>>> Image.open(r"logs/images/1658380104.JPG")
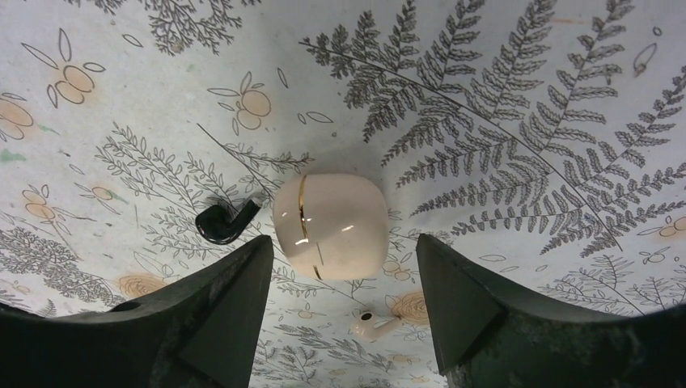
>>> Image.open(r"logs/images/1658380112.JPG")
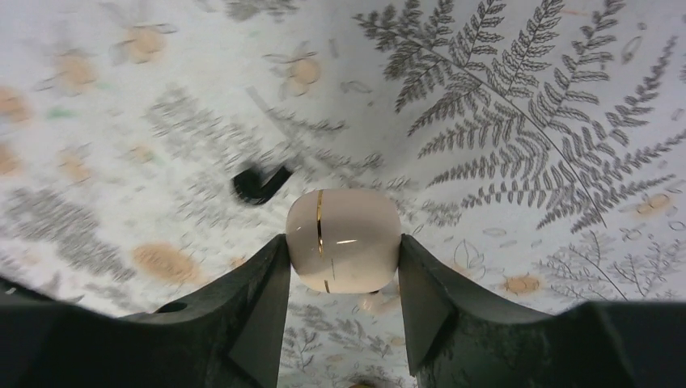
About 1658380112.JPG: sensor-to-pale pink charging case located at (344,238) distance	5in
